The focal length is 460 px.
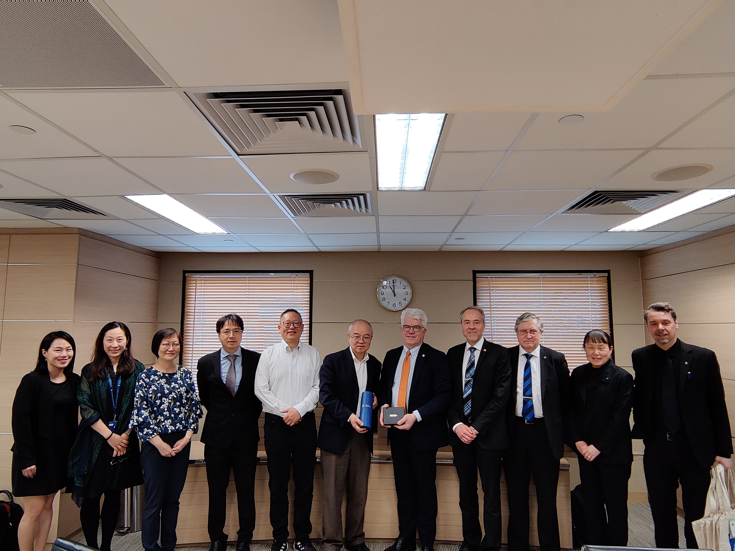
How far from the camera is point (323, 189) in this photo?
128 inches

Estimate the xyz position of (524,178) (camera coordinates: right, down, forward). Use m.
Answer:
(1.00, -0.62, 2.96)

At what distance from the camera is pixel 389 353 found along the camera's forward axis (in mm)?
3775

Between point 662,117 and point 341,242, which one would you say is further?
point 341,242

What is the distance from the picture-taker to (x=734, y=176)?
9.76ft

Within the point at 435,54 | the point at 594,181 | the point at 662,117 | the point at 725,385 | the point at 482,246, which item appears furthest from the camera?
the point at 482,246

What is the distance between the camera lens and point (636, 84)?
122 cm

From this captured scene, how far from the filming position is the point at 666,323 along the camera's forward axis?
3.31 metres

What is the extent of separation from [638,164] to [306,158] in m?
1.95

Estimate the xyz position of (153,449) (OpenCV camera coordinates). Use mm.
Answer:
(-1466, 1191, 3172)

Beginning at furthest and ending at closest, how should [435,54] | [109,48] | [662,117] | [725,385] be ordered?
[725,385] → [662,117] → [109,48] → [435,54]

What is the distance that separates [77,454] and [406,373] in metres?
2.42

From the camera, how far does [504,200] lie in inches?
138

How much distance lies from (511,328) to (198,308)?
13.4 feet

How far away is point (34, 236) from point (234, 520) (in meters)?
3.25

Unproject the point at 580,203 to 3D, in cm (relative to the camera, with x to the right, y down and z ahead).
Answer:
(166, -56, 360)

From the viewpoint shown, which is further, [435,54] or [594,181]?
[594,181]

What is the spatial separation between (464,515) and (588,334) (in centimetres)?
169

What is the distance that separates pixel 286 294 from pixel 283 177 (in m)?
3.29

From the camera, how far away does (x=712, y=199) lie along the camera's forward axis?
3.47m

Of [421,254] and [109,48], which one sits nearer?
[109,48]

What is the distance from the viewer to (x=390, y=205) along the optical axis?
3.67 meters

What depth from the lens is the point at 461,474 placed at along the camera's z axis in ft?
11.6
